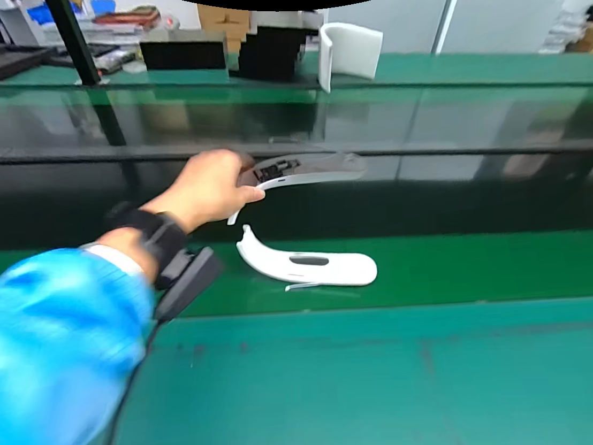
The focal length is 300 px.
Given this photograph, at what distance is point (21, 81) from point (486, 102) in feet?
6.266

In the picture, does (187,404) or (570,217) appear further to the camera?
(570,217)

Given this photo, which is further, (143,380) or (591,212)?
(591,212)

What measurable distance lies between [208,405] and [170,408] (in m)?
0.056

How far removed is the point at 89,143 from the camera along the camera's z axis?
4.945 ft

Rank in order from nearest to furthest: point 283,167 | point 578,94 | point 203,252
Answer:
point 203,252 < point 283,167 < point 578,94

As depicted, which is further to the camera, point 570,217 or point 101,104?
point 570,217

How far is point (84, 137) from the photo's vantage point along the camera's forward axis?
148.2 centimetres

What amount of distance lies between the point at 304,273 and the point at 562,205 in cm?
161.8

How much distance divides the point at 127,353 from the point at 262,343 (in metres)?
0.371

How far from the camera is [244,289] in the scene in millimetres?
542

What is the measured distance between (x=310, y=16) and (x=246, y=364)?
1.709 metres

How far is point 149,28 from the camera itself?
1469mm

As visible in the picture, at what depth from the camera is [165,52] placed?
100.1cm

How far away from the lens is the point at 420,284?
95.4cm

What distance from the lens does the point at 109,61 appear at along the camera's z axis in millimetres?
1027

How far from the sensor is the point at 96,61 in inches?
39.76

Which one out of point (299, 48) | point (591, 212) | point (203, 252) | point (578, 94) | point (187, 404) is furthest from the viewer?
point (591, 212)

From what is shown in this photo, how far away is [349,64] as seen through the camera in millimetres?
1018

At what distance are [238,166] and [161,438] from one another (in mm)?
401

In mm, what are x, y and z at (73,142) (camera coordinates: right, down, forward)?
(-1099, -393, 1471)

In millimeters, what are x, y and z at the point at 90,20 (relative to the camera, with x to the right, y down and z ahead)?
(-928, -911, 1349)

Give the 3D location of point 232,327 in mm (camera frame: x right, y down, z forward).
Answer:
(-114, 186, 530)
